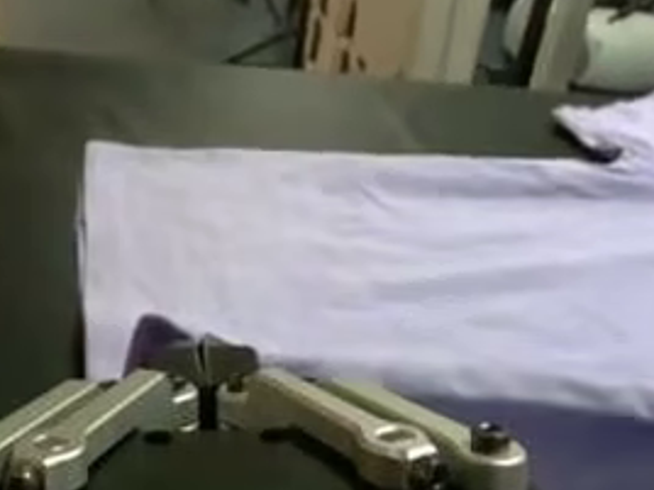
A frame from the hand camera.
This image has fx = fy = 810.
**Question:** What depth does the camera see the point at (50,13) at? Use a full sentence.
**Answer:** From the lens, the point at (50,13) is about 292.5 cm away.

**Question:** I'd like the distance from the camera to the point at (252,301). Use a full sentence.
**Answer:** From the look of it, the point at (252,301) is 36.9 cm from the camera.

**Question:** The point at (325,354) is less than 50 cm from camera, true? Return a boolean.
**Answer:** true

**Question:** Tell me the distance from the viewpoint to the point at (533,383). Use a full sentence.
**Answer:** From the lens, the point at (533,383) is about 35.8 cm away.

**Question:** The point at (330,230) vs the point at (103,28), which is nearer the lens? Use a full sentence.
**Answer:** The nearer to the camera, of the point at (330,230) and the point at (103,28), is the point at (330,230).

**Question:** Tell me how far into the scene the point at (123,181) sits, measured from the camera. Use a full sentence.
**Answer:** In this image, the depth of the point at (123,181) is roughly 42.7 cm.

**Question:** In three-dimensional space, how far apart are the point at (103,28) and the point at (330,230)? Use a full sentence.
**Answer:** Between the point at (103,28) and the point at (330,230), the distance is 271.1 cm.

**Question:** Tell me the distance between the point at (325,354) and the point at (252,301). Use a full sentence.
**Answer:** The point at (325,354) and the point at (252,301) are 4.4 cm apart.

